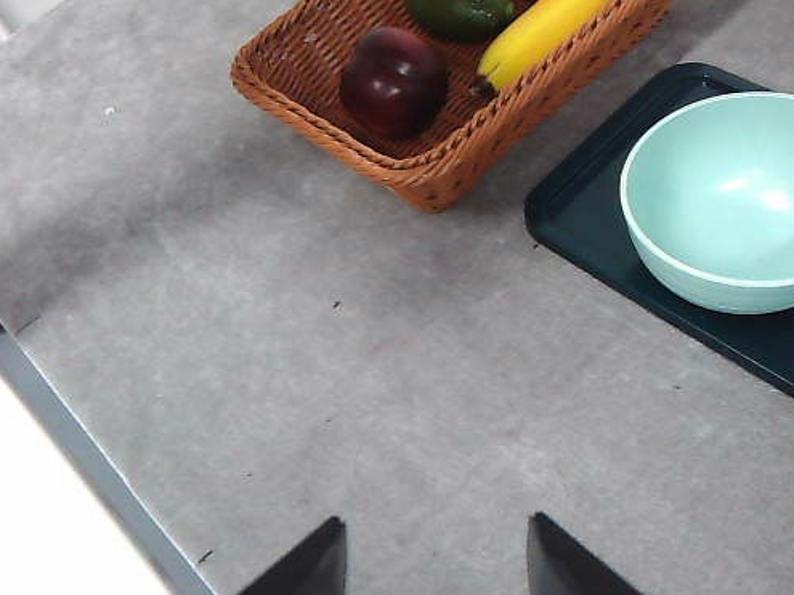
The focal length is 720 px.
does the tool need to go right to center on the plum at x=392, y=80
Nope.

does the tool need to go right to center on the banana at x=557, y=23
Yep.

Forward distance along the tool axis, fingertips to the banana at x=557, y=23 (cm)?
36.9 centimeters.

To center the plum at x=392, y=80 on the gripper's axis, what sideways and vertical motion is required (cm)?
2.4 centimeters to the left, 7.5 centimeters up.

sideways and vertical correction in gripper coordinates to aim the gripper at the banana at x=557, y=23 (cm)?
7.3 centimeters to the right, 10.6 centimeters up.

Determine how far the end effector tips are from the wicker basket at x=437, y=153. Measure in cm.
29.5 centimeters.

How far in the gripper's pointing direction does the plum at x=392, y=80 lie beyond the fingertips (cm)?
36.1 centimeters.

